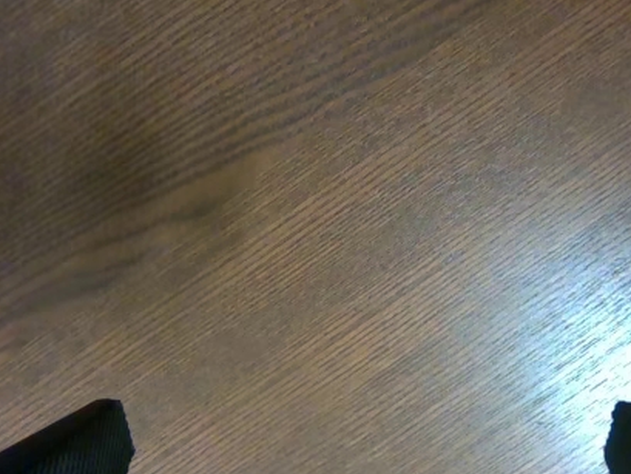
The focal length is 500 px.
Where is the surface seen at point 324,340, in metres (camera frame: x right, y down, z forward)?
(0.004, 0.044, 0.211)

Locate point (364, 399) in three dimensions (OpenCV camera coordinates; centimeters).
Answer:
(2.2, 6.9, 21.3)

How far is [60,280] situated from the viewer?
0.21 meters

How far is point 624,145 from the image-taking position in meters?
0.20

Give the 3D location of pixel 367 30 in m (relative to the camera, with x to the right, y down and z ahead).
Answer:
(0.022, -0.084, 0.202)

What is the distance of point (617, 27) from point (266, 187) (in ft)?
0.53

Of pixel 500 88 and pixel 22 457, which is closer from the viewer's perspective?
pixel 22 457

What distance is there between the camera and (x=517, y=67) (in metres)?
0.20

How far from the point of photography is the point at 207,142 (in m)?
0.21

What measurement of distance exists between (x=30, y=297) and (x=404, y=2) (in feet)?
0.64

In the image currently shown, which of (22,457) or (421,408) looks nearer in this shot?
(22,457)

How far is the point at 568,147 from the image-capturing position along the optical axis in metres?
0.20

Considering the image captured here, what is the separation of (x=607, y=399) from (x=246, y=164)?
0.19 m

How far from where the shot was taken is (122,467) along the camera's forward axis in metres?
0.10

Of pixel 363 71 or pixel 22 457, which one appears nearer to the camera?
pixel 22 457

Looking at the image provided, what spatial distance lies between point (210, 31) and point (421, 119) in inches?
3.62

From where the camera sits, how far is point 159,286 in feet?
0.70

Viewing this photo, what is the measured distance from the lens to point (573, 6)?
198mm

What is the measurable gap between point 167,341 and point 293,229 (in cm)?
7.1

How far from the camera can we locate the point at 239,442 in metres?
0.22

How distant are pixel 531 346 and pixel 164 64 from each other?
193mm
